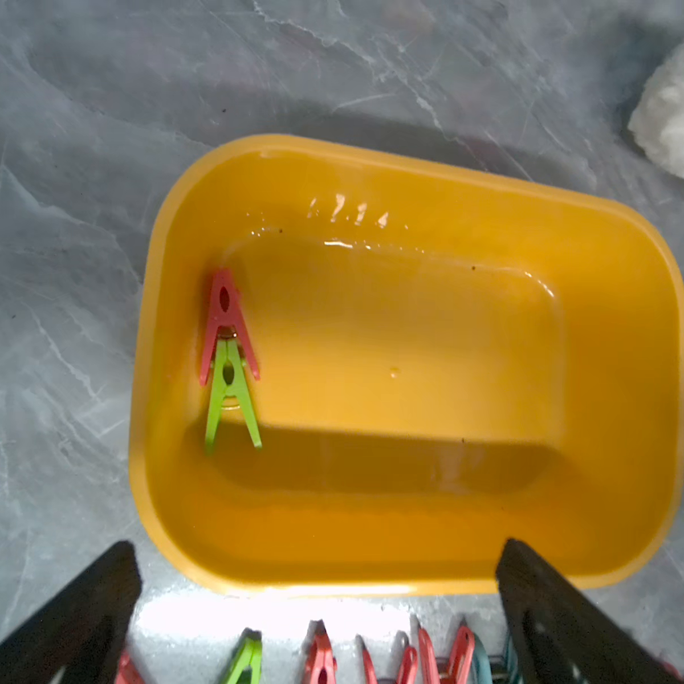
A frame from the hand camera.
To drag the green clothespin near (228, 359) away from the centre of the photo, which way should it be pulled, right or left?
left
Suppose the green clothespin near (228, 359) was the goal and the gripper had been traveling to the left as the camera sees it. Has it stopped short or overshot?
stopped short
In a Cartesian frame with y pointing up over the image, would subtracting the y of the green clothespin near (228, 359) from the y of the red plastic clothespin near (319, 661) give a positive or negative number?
negative
